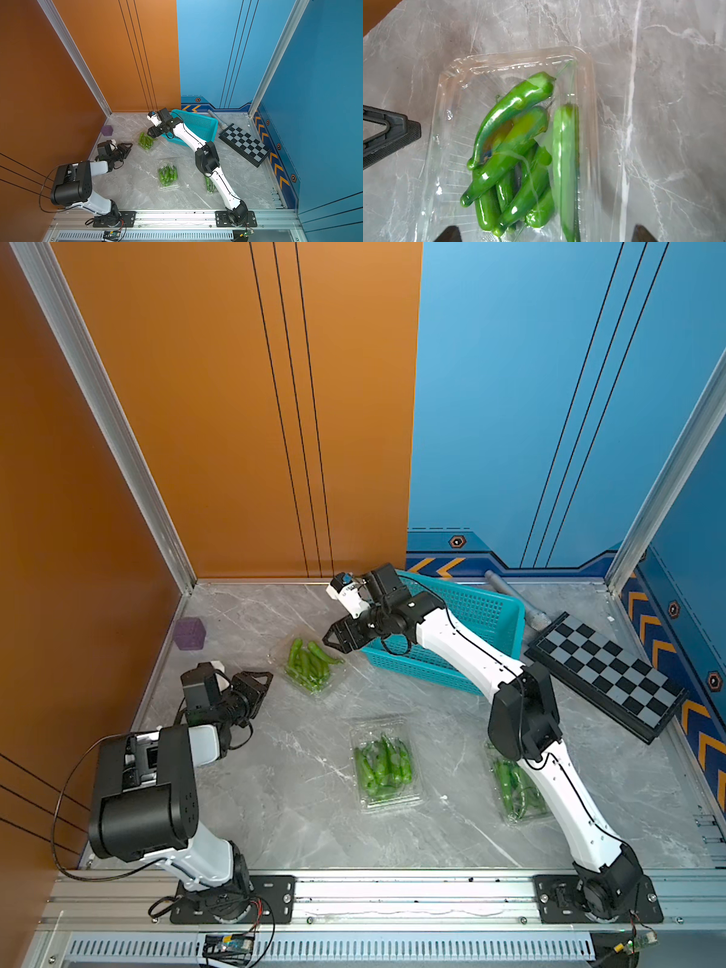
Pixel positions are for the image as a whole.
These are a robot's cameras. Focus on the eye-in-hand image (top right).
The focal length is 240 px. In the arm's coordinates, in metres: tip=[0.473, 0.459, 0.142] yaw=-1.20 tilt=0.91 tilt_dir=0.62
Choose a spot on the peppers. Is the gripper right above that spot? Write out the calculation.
Peppers: at (517, 144)
Where the gripper would land: (590, 226)
Offset right in the picture: about -0.048 m
Offset up in the picture: about 0.057 m
Picture right, in the arm's axes = (cos(yaw), sin(yaw)) = (cos(-1.20), sin(-1.20)) = (0.362, -0.932)
Picture up, in the arm's axes = (-sin(yaw), cos(yaw)) = (0.932, 0.362)
Move = offset right * picture right + offset up * picture up = -0.048 * (0.362, -0.932) + 0.057 * (0.932, 0.362) = (0.036, 0.065) m
New position = tip + move = (0.473, 0.459) + (0.036, 0.065) = (0.509, 0.524) m
Distance to move = sqrt(0.036^2 + 0.065^2) = 0.074 m
Lined up (within 0.02 m)? 0.074 >= 0.02, so no
